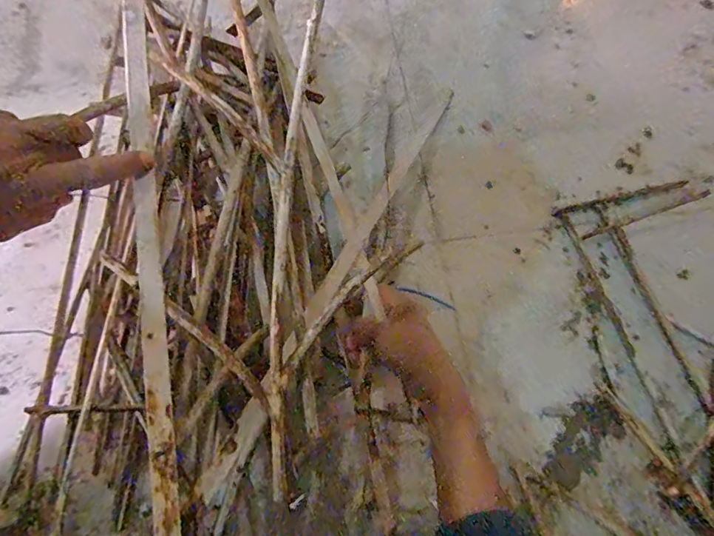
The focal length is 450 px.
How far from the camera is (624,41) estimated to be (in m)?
0.739

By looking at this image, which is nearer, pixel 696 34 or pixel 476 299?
pixel 476 299

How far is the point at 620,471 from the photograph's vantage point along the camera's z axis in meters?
0.493

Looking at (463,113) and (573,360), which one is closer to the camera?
(573,360)

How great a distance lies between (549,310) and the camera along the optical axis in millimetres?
563

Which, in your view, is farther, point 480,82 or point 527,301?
point 480,82

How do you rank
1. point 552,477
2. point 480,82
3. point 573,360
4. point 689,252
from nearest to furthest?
1. point 552,477
2. point 573,360
3. point 689,252
4. point 480,82

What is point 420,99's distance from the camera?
67.1cm

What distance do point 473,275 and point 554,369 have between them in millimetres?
148

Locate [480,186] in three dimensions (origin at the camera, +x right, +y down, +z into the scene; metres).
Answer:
(0.173, -0.114, 0.631)

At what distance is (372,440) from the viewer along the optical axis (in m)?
0.505

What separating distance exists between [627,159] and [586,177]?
0.072 metres

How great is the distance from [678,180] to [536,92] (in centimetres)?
23.8

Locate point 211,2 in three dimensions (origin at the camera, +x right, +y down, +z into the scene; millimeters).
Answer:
(-185, -337, 571)

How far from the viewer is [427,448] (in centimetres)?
49.8

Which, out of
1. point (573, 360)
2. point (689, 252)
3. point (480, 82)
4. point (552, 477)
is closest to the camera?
point (552, 477)

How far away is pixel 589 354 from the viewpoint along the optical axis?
1.788 ft

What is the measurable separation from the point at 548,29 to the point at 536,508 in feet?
2.338

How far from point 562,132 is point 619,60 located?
0.187 meters

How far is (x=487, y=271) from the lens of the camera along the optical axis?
1.921 feet

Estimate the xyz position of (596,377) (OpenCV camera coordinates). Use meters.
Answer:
(0.283, 0.129, 0.530)

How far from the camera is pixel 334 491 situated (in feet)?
1.605

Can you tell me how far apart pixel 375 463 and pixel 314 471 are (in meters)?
0.067
